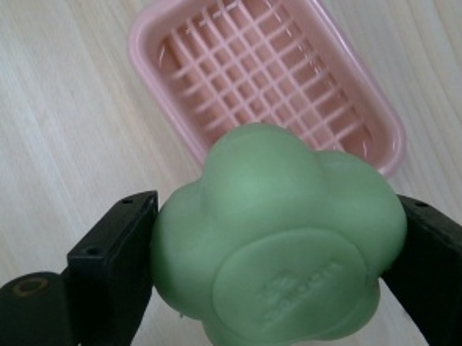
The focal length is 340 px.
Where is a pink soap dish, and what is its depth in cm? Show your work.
Pixel: (243, 61)
Edge pixels: (138, 71), (377, 89)
Size in the image = √((377 − 138)² + (89 − 71)²) = 240 px
Real size ≈ 10.7 cm
Distance = focal length × real size / size in the image = 340 × 10.7 / 240 = 15.2 cm
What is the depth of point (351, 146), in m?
0.17
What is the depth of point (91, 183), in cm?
17.8
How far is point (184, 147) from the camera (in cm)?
17.9
